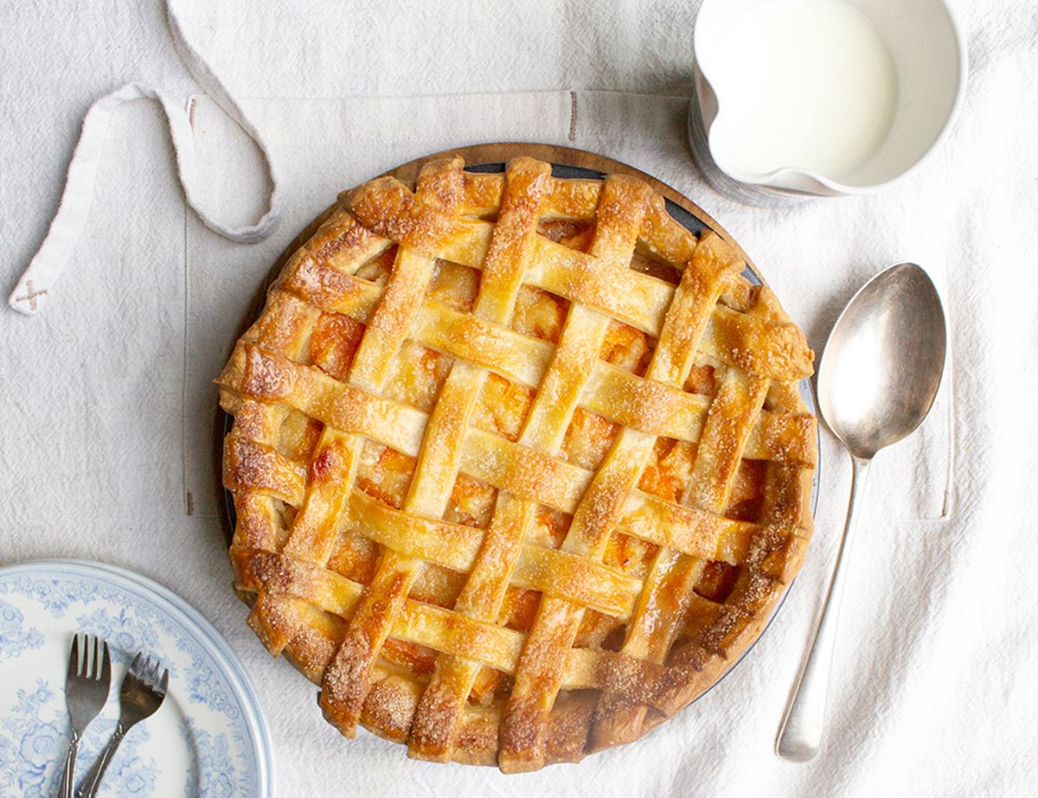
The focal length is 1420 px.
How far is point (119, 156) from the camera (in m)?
0.626
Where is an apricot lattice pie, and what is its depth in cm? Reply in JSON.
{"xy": [513, 461], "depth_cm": 54.8}
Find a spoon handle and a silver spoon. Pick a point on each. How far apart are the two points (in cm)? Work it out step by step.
Spoon handle: pixel (821, 648), depth ≈ 61.5 cm
Silver spoon: pixel (867, 421), depth ≈ 61.3 cm
Gap in the image plane ≈ 10.0 cm
Depth gap = 61.5 − 61.3 = 0.2 cm
Total distance = √(gap in the image plane² + depth gap²) = √(10.0² + 0.2²) = 10.0 cm
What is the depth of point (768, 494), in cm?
56.0
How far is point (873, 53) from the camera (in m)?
0.591
